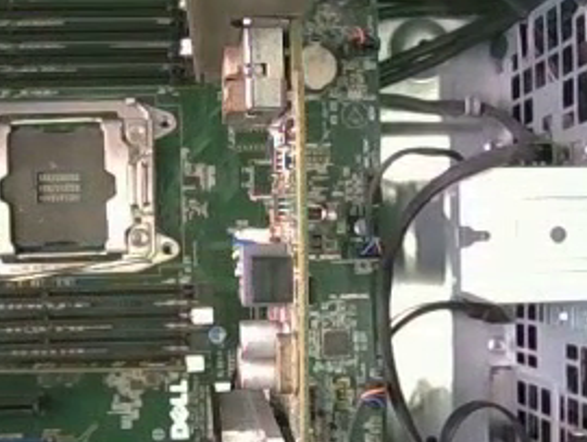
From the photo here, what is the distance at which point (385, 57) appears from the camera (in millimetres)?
411

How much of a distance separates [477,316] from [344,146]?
9.9cm

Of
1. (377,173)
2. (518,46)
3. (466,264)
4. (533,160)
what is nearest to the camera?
(466,264)

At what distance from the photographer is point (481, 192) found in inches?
12.35

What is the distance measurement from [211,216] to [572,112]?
0.506 feet

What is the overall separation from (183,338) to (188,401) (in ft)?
0.094

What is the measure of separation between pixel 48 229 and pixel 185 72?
9.1cm

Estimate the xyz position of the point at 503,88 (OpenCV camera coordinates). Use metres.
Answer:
(0.098, -0.062, 0.418)

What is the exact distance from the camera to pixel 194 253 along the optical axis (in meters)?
0.379

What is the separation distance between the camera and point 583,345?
0.335 meters

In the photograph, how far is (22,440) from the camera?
0.364m

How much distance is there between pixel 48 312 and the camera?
367mm

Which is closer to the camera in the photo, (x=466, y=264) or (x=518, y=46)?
(x=466, y=264)

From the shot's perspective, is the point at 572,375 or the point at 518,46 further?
the point at 518,46

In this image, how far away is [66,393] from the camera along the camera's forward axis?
0.368 m

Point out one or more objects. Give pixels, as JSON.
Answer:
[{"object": "gpu", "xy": [277, 216]}]

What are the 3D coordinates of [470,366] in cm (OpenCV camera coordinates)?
(8.3, 6.9, 40.7)

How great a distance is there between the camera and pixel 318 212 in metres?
0.379
